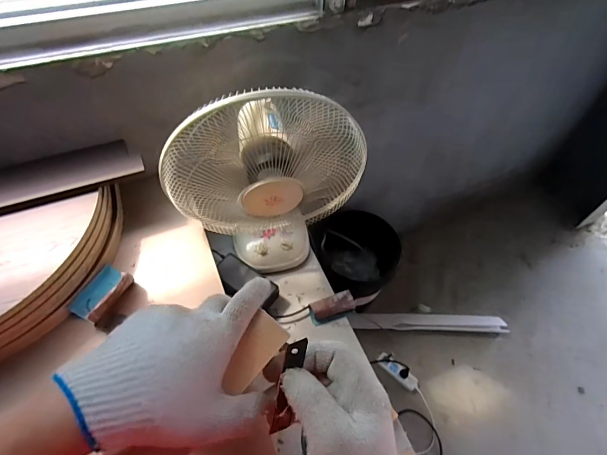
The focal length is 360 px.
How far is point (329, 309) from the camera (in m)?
0.92
